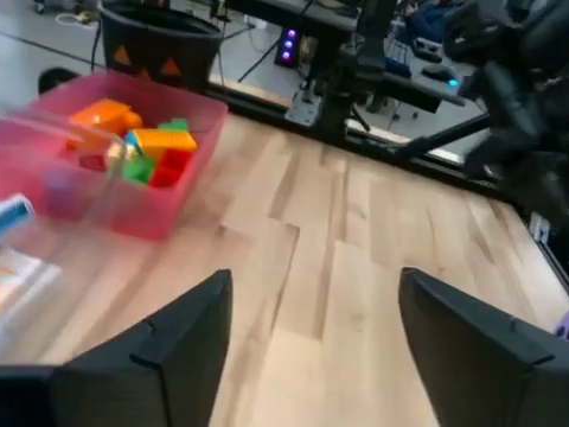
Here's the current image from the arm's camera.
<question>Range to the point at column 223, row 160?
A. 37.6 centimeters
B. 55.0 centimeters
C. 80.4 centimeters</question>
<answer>B. 55.0 centimeters</answer>
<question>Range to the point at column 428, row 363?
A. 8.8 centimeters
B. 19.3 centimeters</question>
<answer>A. 8.8 centimeters</answer>
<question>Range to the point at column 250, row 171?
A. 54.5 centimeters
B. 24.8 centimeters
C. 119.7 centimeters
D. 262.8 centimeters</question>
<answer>A. 54.5 centimeters</answer>
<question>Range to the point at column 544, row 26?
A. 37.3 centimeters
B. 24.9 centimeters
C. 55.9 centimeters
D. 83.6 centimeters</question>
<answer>A. 37.3 centimeters</answer>
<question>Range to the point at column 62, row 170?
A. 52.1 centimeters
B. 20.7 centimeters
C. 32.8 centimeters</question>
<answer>C. 32.8 centimeters</answer>
